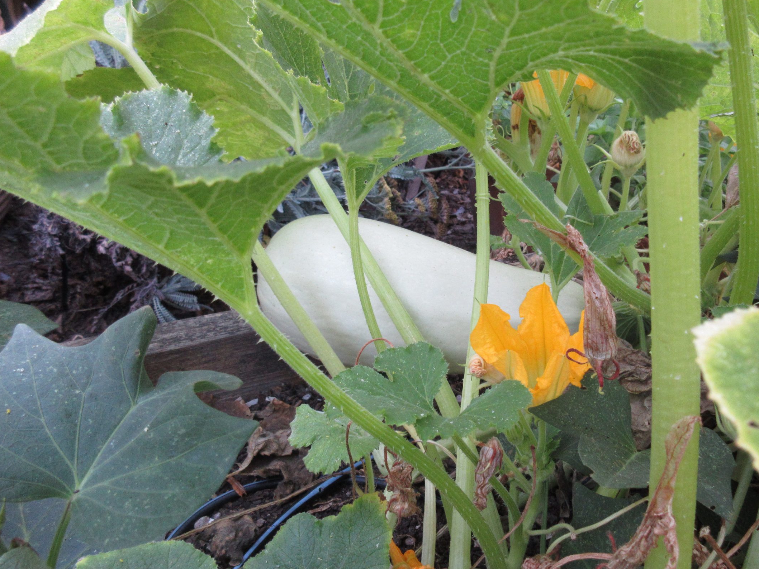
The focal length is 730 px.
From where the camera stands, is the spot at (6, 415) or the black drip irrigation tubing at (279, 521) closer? The spot at (6, 415) is closest.
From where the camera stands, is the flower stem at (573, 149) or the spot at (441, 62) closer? The spot at (441, 62) is closest.
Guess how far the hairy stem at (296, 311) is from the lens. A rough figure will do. It's about 62 centimetres away.
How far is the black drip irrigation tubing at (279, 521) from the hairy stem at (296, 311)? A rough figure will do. I'd say 20 centimetres.
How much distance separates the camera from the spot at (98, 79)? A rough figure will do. I'd say 62 centimetres.
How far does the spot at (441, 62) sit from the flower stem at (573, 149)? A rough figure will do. That's roughly 25 centimetres.
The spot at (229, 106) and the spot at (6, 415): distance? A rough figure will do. Close to 30 centimetres.
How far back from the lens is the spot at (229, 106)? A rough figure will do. Somewhere near 63 centimetres.
